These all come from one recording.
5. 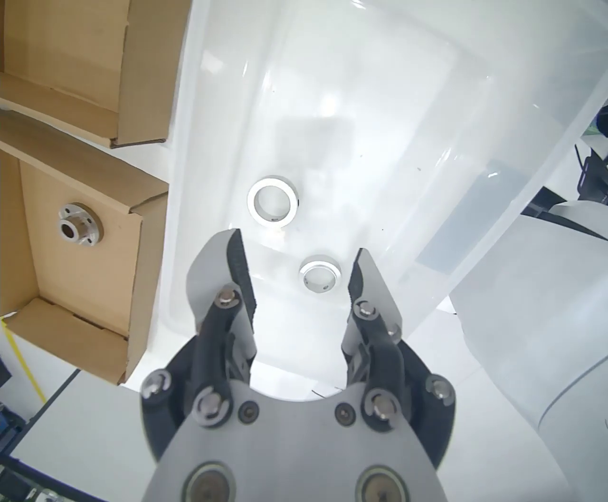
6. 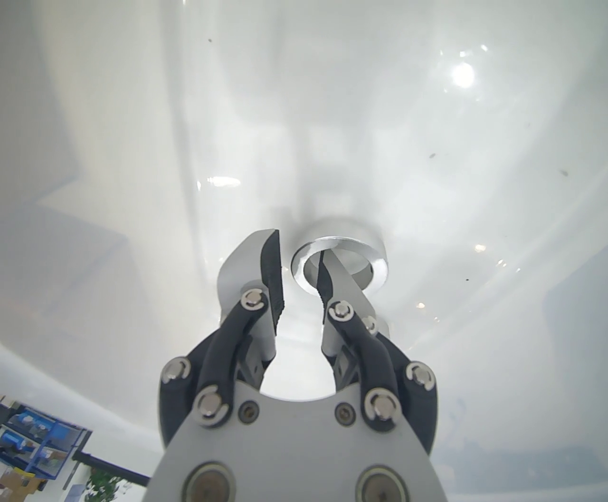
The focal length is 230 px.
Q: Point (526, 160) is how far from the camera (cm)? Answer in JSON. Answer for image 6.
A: {"estimate_cm": 8.2}
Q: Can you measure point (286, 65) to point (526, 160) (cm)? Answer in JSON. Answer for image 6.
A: {"estimate_cm": 9.9}
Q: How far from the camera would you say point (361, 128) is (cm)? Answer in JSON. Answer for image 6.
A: {"estimate_cm": 8.8}
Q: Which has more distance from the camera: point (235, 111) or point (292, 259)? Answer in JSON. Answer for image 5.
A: {"estimate": "point (292, 259)"}
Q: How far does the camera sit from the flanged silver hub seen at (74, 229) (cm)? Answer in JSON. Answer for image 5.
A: {"estimate_cm": 25.0}
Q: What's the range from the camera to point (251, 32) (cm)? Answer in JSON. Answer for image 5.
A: {"estimate_cm": 16.9}
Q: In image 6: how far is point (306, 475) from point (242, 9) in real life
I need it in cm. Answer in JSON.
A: {"estimate_cm": 13.3}
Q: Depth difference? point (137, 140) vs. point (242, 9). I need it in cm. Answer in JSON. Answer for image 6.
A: {"estimate_cm": 3.8}
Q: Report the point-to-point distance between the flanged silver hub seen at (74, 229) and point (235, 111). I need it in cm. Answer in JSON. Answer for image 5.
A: {"estimate_cm": 23.4}
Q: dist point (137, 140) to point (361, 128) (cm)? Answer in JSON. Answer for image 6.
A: {"estimate_cm": 10.6}
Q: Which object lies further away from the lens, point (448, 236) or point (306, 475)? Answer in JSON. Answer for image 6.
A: {"estimate": "point (448, 236)"}
